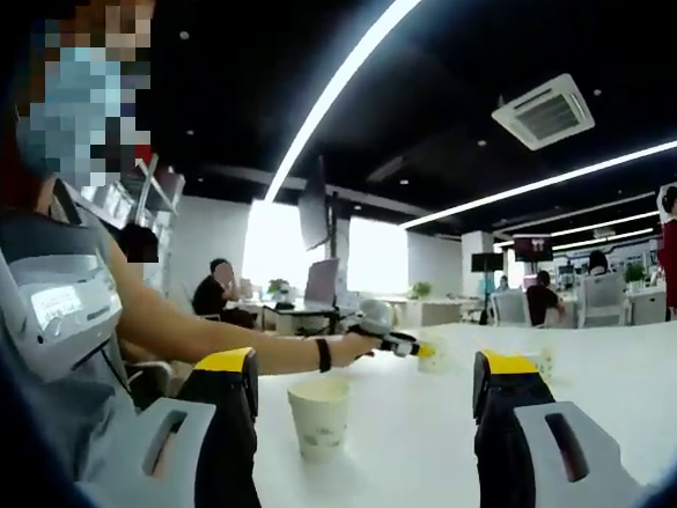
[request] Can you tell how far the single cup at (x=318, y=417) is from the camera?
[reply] 21.7 centimetres.
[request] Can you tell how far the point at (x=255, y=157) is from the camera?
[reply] 359.0 centimetres.
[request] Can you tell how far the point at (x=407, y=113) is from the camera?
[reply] 246.6 centimetres.
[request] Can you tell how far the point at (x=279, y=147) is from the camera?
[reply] 332.0 centimetres.
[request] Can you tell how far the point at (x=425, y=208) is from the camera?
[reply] 523.1 centimetres.
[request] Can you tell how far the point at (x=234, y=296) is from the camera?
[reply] 247.2 centimetres.
